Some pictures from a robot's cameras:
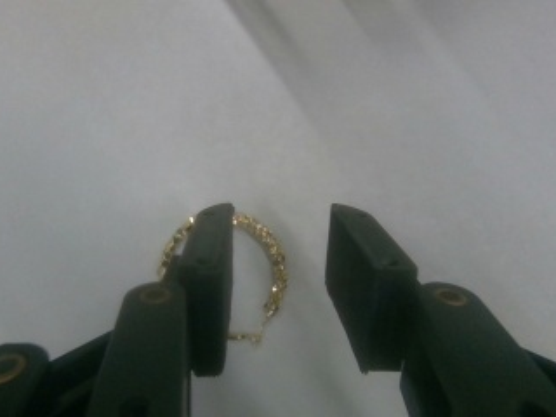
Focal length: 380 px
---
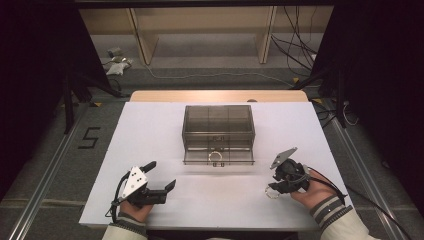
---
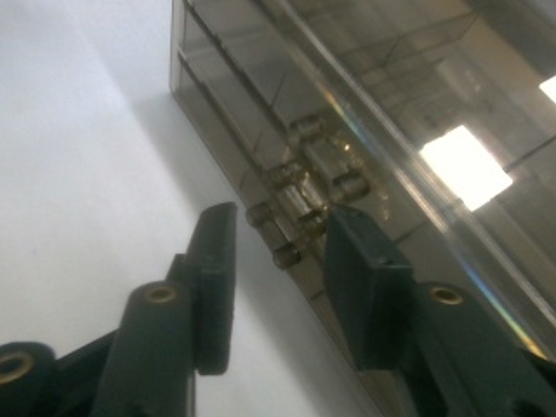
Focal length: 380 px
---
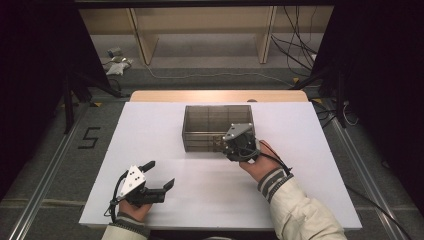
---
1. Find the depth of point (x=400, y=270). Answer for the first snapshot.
2.9 inches
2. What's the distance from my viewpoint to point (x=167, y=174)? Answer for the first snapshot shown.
5.2 inches
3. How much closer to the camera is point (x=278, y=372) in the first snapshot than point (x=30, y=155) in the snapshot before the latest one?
2.4 inches
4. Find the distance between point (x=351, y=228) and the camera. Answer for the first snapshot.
3.5 inches
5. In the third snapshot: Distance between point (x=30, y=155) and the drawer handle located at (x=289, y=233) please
5.7 inches
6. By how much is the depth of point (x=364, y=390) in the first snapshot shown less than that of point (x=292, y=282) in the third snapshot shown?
2.7 inches
